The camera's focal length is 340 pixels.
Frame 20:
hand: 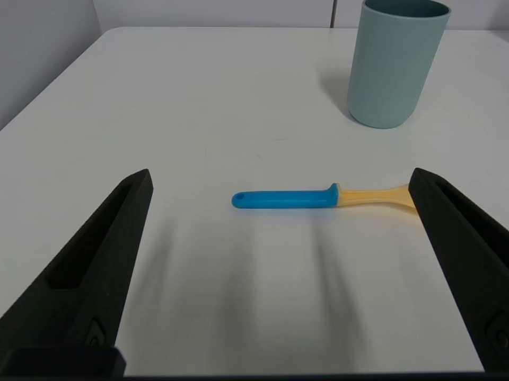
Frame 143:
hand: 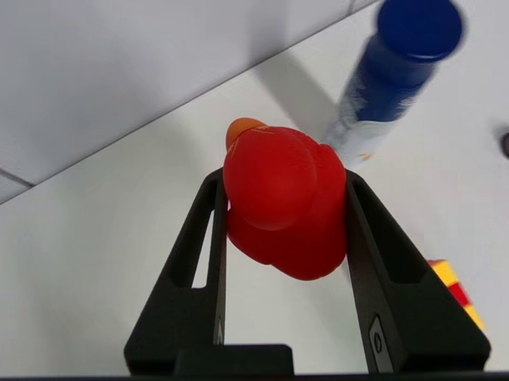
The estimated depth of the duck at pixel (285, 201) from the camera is 0.09 m.
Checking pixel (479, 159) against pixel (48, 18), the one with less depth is pixel (48, 18).
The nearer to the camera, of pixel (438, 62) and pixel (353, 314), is pixel (438, 62).
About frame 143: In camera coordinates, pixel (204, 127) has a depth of 0.37 m.
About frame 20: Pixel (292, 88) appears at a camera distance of 0.40 m.
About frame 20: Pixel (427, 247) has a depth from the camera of 0.22 m.
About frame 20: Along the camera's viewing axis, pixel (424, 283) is 0.20 m out.
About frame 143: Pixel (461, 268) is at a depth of 0.32 m.
